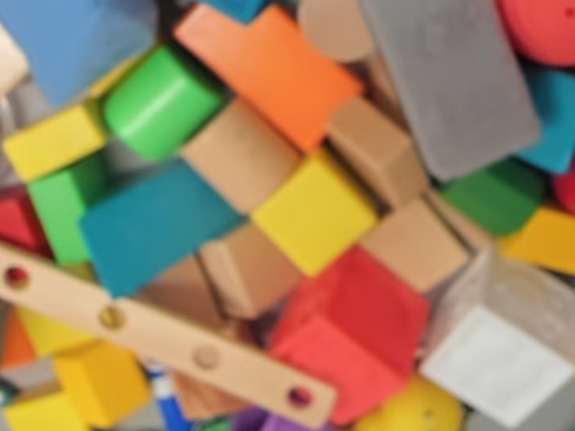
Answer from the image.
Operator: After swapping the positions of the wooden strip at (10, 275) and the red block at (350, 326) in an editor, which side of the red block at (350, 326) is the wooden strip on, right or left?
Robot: right
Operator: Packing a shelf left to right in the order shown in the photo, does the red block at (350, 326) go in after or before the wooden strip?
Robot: after
